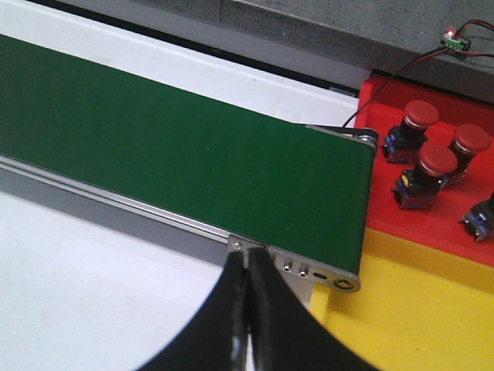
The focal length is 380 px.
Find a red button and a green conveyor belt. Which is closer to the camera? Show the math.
Red button: pixel (419, 111), depth ≈ 42.7 cm
Green conveyor belt: pixel (268, 179), depth ≈ 35.6 cm
Comparison: 35.6 < 42.7
Closer: green conveyor belt
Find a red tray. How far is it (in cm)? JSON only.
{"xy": [434, 227], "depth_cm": 42.5}
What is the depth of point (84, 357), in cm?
31.2
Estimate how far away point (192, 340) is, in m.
0.070
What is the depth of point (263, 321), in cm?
7.7
